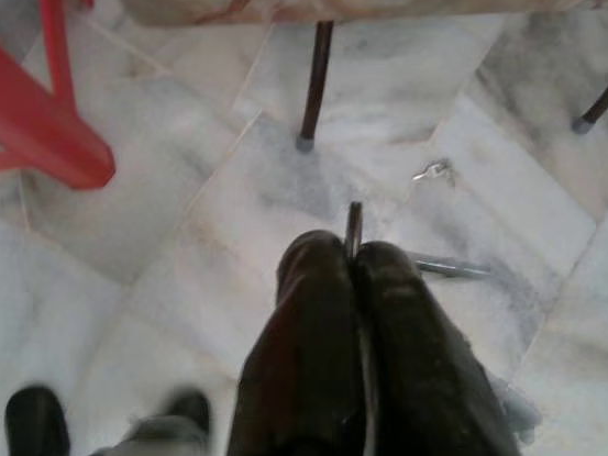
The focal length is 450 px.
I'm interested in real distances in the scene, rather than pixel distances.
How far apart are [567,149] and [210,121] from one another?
0.605 metres

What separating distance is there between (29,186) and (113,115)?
0.529 feet

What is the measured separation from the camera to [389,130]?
0.728 metres

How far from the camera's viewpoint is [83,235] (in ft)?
2.148

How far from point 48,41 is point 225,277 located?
15.25 inches

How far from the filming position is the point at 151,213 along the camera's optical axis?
66.9cm

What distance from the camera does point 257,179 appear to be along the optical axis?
69.3 cm

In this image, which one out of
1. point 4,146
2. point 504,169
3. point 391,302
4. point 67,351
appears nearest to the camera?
point 391,302

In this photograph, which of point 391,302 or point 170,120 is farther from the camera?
point 170,120

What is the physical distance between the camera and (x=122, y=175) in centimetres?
67.6

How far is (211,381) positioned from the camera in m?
0.634

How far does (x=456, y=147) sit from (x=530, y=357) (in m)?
0.359

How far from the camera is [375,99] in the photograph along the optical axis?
73.5 centimetres

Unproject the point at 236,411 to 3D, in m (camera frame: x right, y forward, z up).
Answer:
(-0.010, 0.066, -0.027)

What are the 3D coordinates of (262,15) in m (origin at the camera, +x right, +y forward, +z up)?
(-0.043, 0.454, 0.216)

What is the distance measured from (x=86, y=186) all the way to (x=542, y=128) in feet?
2.445

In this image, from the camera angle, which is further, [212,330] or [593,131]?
[593,131]

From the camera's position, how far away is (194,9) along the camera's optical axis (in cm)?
43.3

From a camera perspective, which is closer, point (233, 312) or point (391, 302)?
point (391, 302)

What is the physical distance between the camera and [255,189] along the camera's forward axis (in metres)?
0.691

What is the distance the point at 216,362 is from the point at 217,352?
1.4 cm

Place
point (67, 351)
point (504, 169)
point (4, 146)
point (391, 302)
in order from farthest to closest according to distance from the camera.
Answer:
1. point (504, 169)
2. point (67, 351)
3. point (4, 146)
4. point (391, 302)

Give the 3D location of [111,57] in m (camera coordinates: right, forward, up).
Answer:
(-0.305, 0.707, 0.269)
